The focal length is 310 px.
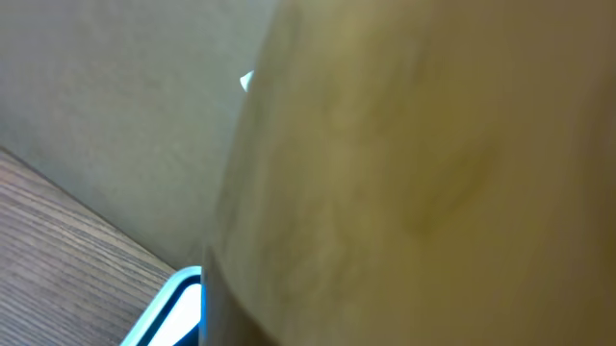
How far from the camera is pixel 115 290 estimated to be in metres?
0.263

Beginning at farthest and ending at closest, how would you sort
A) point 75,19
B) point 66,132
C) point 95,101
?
point 66,132 > point 95,101 > point 75,19

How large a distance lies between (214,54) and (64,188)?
0.685ft

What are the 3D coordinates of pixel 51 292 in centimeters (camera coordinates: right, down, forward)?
(-19.4, 9.2, 23.6)

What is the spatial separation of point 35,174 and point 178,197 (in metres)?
0.140

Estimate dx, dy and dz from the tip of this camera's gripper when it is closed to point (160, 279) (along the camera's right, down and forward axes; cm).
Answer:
(-13.7, 6.7, 19.8)

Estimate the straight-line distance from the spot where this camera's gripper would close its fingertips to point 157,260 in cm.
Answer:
26.0

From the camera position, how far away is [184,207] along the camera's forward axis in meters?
0.295

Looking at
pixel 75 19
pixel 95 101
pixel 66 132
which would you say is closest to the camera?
pixel 75 19

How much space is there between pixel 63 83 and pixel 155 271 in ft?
0.615

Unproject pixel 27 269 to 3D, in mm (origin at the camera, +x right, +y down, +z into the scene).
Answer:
(-213, 75, 237)

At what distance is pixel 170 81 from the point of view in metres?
0.247

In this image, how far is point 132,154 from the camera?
0.931 feet

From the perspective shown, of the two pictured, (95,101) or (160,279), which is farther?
(160,279)

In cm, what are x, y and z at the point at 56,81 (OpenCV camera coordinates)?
(-21.8, -7.9, 27.0)

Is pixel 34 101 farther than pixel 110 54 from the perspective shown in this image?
Yes

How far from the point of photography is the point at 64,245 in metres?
0.265

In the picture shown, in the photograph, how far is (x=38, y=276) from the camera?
23.8 centimetres

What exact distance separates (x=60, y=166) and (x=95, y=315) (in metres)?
0.158

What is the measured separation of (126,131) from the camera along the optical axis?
275 millimetres

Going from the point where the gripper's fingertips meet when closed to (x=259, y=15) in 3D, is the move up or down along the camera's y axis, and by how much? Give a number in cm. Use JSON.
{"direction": "up", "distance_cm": 14.2}

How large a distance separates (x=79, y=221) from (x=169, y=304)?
0.155 m

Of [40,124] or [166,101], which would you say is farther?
[40,124]

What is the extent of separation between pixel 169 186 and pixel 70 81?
4.82 inches

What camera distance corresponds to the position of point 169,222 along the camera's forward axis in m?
0.306

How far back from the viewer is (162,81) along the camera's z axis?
0.249 m
